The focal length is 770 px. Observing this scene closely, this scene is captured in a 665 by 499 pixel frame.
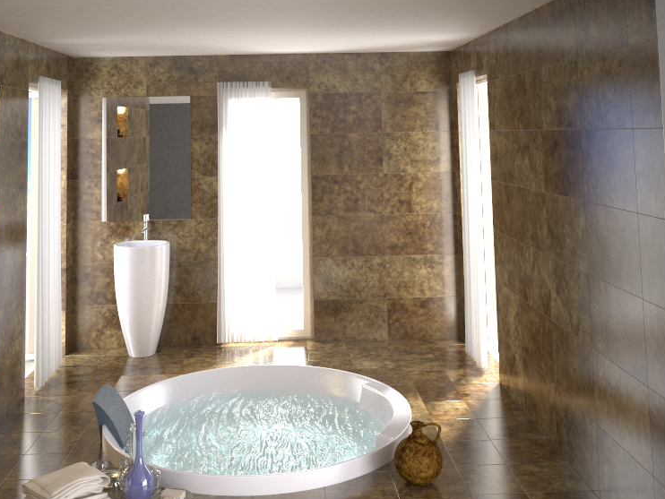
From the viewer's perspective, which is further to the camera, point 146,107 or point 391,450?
point 146,107

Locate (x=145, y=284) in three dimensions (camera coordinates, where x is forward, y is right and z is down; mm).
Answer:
(6453, -1509, 272)

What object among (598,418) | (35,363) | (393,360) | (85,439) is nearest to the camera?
(598,418)

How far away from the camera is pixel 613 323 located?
3786mm

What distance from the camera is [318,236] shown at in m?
6.91

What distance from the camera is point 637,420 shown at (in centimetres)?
364

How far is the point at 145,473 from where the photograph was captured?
12.6 feet

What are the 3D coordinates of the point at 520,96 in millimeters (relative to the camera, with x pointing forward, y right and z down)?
(4856, 1190, -953)

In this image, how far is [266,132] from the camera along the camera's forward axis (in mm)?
6713

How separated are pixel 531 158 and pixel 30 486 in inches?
125

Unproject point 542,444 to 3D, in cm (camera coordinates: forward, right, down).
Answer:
(484, 119, 107)

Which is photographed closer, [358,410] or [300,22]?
[300,22]

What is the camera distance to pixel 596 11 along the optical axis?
357 centimetres

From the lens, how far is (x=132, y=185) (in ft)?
22.1

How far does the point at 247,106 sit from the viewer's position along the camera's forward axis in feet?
22.0

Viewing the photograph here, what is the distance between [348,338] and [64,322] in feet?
7.83

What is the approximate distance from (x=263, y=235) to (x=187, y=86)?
1.45 meters

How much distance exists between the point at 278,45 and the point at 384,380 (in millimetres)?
2597

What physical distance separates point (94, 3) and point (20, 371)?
2860mm

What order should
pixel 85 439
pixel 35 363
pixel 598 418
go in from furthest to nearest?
pixel 35 363, pixel 85 439, pixel 598 418

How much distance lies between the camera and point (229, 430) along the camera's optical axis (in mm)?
4862

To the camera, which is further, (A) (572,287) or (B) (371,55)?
(B) (371,55)

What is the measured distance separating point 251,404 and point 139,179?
2.42 metres
